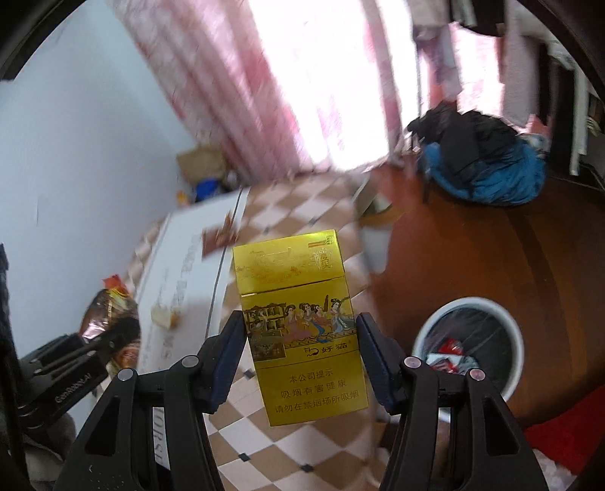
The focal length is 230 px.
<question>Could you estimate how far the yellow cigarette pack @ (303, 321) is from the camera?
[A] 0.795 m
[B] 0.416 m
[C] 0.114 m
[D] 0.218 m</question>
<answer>C</answer>
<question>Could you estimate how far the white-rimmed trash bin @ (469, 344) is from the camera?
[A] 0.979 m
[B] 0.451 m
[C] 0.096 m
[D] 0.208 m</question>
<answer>B</answer>
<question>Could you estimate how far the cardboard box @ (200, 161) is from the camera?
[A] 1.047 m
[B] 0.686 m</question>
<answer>A</answer>
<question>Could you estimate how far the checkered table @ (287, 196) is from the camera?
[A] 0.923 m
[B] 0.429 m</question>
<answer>B</answer>
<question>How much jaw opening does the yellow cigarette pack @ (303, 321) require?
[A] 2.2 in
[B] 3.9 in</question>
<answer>A</answer>
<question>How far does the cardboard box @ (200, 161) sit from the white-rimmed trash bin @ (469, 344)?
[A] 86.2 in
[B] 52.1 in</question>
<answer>B</answer>
